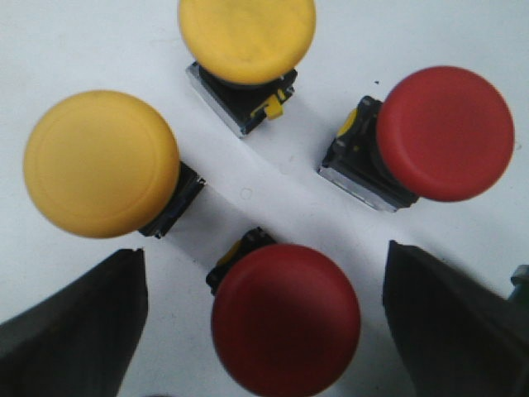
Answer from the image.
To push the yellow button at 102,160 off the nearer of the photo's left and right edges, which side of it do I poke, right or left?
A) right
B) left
A) right
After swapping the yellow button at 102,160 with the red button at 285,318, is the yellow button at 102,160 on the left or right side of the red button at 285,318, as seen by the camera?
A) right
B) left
A) right
